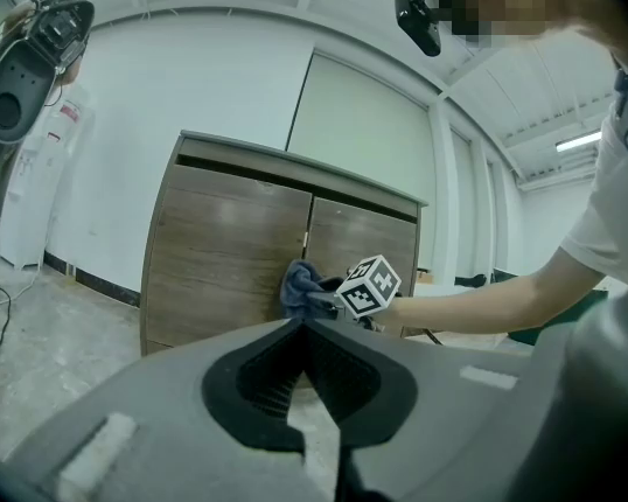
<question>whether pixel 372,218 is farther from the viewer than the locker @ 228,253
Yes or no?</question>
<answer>Yes.</answer>
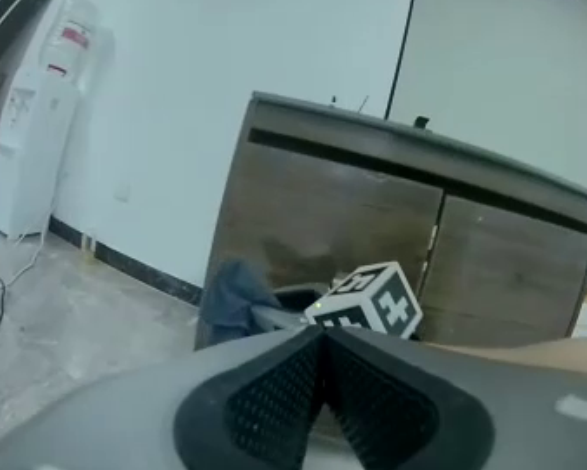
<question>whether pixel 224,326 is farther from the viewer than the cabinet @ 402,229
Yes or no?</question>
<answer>No.</answer>
